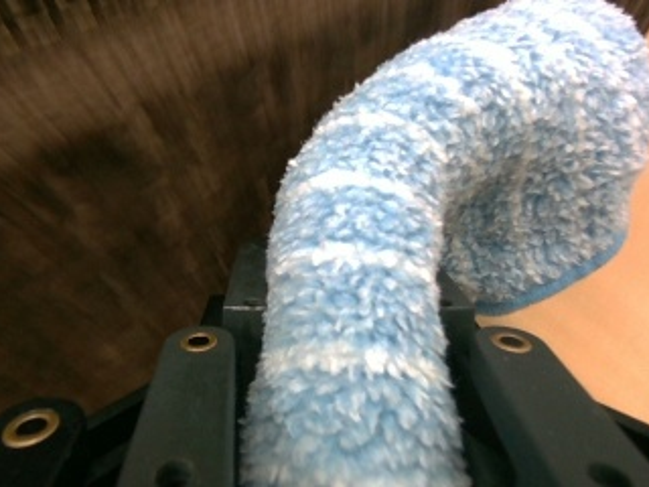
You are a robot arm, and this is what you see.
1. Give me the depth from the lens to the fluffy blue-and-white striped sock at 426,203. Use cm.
It's roughly 7.9cm from the lens.
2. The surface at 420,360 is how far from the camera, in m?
Close to 0.065m.
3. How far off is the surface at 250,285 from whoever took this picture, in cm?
Depth: 8.7cm.
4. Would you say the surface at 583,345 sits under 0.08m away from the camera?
No
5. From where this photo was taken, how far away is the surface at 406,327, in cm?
It's about 6.6cm away.
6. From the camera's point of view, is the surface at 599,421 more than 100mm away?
No
